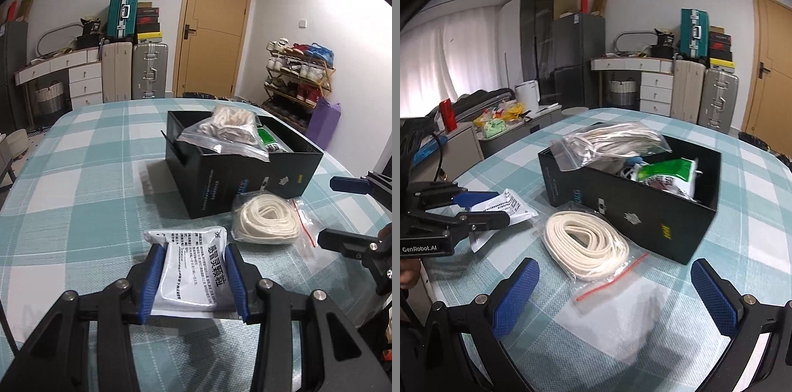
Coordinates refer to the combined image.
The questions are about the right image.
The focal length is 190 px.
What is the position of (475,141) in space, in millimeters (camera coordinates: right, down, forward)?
(-529, -244, 658)

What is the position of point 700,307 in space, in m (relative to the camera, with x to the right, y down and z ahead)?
(0.088, 0.095, 0.120)

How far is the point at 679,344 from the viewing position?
0.098 meters

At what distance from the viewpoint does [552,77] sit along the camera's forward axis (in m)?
2.248

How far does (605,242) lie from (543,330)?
0.320ft

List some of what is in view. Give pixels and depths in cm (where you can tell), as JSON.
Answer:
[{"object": "zip bag", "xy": [610, 145], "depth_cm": 16.9}, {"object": "bagged cord", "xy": [587, 241]}]

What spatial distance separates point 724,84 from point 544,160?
1849 millimetres

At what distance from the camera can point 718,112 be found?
1356 mm

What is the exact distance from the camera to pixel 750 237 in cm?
16.8

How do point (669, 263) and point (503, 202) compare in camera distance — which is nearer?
point (669, 263)

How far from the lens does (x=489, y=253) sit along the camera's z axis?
0.585ft

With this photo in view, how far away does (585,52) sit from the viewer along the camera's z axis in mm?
1755

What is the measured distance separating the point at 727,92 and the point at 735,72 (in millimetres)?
590

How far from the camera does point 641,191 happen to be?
5.46 inches

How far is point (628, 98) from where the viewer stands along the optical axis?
1.898 meters

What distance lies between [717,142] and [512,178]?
48.0cm

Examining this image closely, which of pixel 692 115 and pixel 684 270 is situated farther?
pixel 692 115

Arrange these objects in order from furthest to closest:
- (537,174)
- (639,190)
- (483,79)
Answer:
(483,79) → (537,174) → (639,190)
